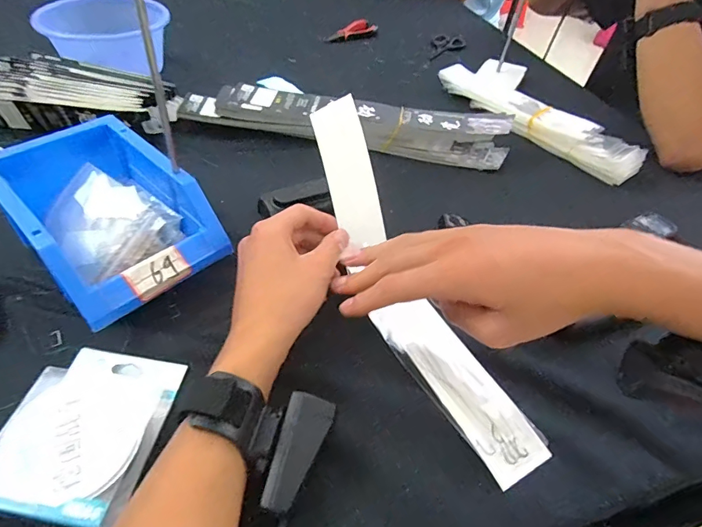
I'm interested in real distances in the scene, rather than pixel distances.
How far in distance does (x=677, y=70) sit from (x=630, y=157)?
12.7cm

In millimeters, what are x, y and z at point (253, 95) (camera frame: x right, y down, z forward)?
(-122, -210, 539)

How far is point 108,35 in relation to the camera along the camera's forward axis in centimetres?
59.3

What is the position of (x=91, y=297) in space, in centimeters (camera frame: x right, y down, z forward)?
(-18.7, 2.5, 31.2)

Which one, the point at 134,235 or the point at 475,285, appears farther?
the point at 134,235

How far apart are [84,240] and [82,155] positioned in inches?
3.53

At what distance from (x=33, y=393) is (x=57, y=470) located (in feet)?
0.187

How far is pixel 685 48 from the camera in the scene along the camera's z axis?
52.7cm

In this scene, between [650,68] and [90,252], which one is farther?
[650,68]

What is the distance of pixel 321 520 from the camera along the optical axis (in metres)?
0.364

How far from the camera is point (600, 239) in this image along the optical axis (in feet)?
0.863

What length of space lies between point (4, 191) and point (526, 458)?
0.427 meters

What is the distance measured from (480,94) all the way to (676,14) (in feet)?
0.764

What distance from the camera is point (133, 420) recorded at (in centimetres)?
28.3

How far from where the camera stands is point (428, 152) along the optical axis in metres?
0.544

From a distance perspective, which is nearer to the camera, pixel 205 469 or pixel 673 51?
pixel 205 469

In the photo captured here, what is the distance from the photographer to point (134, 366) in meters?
0.322

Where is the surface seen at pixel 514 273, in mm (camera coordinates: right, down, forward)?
(97, 6, 261)

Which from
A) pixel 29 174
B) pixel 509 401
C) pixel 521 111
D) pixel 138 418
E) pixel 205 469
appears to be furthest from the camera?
pixel 521 111

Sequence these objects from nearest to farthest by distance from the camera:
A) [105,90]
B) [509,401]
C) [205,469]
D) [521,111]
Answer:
[205,469] < [509,401] < [105,90] < [521,111]

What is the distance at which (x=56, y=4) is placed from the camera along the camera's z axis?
0.557 metres

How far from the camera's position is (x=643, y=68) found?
56.7cm

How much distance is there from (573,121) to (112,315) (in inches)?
22.61
